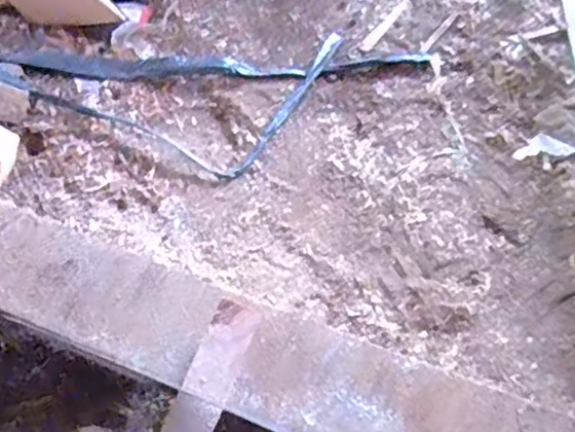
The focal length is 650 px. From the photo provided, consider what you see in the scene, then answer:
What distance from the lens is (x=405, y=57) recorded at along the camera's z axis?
0.892 meters

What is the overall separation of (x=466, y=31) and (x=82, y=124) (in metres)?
0.548

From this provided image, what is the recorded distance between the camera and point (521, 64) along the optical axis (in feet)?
2.946

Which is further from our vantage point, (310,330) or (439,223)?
(439,223)

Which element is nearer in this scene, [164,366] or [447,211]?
[164,366]

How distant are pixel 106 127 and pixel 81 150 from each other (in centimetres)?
4.7

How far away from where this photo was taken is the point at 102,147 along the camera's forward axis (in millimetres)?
725

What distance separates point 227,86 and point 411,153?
0.244 meters

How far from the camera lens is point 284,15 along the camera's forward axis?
0.901 meters

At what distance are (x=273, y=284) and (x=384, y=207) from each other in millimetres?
170

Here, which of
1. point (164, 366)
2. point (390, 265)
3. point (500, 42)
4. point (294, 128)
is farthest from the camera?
point (500, 42)

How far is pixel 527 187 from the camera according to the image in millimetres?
804

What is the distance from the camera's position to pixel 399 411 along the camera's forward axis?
0.508 m

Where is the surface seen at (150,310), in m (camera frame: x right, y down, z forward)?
(-0.113, 0.077, 0.530)

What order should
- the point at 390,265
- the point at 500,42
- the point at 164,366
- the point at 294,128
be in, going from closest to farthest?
the point at 164,366 < the point at 390,265 < the point at 294,128 < the point at 500,42

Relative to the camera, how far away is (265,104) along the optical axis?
2.657ft

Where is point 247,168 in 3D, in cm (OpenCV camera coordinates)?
(-4.7, -5.6, 76.1)

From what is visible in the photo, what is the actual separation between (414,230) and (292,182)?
0.149m

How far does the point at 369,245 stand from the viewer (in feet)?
2.413

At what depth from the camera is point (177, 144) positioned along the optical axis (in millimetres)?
756

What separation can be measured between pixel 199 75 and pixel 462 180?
1.144 feet

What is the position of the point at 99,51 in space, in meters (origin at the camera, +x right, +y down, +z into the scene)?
(-0.240, -0.209, 0.802)

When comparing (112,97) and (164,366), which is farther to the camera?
(112,97)
